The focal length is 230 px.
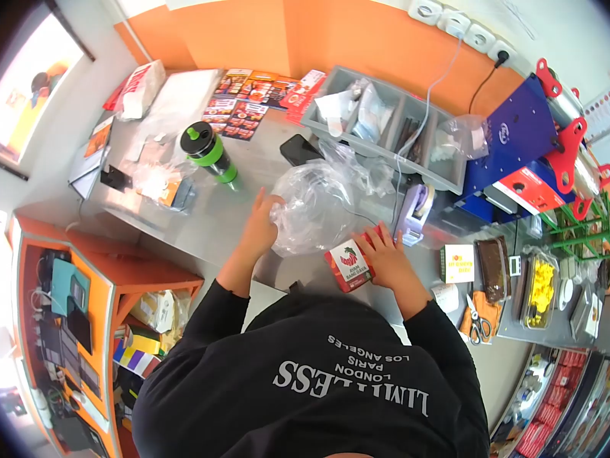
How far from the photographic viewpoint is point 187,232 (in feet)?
5.462

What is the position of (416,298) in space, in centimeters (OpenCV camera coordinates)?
(21.6, 13.5, 40.6)

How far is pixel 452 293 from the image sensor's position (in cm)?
55.3

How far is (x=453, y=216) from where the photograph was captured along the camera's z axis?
2.263 ft

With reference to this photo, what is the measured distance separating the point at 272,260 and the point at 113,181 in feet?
2.234

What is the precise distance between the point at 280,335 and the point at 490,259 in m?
0.688

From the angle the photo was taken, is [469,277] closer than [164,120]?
Yes

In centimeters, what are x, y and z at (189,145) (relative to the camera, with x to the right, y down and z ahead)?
(-26.6, -19.1, 46.3)

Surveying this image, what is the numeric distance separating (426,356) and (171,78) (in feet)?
3.906

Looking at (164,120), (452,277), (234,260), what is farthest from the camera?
(164,120)

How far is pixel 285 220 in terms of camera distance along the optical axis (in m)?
0.585

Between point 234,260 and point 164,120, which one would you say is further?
point 164,120

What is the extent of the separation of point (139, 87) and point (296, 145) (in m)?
0.695

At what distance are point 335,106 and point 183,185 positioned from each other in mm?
493

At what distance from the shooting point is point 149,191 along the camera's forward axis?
1.953 feet

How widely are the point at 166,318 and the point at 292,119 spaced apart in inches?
46.01

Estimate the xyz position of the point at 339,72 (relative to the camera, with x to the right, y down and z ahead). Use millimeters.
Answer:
(107, -519, 645)

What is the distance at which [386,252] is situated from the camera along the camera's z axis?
507mm

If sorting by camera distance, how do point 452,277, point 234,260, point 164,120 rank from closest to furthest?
point 234,260 < point 452,277 < point 164,120

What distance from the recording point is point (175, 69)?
747 millimetres

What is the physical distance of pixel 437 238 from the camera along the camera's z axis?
973mm

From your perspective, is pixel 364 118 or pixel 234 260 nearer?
pixel 234 260

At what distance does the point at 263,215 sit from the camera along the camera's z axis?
48.8 centimetres
